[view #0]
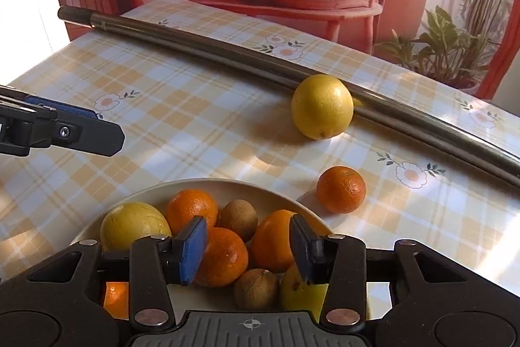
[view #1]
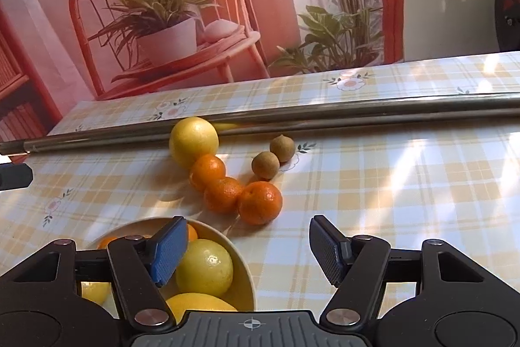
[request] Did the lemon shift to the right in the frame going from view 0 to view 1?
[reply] No.
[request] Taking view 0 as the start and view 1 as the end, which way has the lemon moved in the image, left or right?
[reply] Left.
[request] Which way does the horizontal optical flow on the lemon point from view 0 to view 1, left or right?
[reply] Left.
